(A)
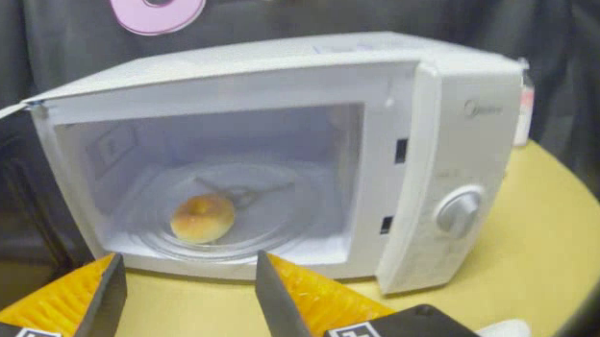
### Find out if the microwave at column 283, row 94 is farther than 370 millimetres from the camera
No

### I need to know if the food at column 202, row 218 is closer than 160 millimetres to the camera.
No

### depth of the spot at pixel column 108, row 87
200 millimetres

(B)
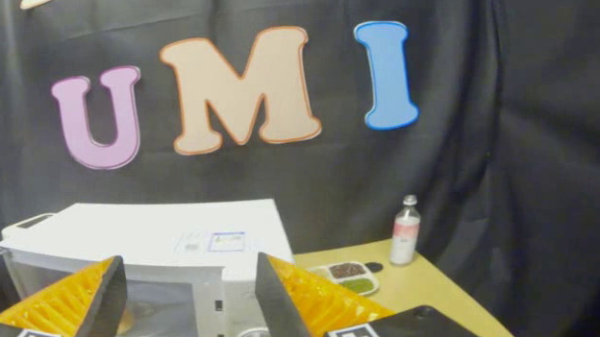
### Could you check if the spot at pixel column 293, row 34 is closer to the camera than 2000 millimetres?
Yes

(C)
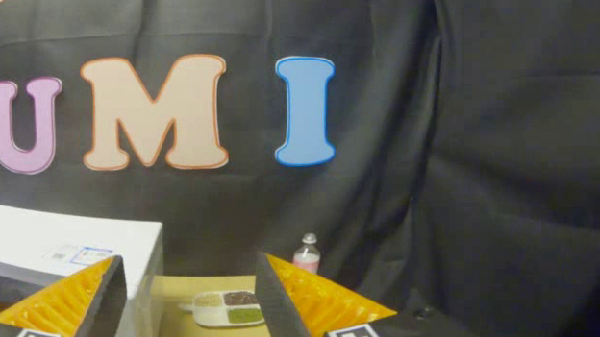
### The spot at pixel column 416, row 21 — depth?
810 millimetres

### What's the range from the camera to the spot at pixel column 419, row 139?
880 millimetres

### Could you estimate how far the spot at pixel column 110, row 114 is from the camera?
658 millimetres

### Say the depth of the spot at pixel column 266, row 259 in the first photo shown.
148 millimetres

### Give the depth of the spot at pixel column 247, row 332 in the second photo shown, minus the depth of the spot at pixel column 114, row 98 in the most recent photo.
-336 millimetres

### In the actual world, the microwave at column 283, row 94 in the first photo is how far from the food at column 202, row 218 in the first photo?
196 millimetres

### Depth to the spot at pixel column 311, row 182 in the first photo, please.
438 millimetres

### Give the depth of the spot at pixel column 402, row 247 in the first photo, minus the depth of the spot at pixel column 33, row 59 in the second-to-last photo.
-347 millimetres

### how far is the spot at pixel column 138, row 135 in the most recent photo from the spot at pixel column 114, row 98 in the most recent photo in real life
131 millimetres

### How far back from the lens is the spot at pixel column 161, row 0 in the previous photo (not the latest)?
654 millimetres

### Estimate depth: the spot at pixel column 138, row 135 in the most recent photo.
688 millimetres

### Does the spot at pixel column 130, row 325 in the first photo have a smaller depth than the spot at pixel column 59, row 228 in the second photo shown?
Yes

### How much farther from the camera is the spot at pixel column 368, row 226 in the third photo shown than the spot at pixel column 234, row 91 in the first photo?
693 millimetres

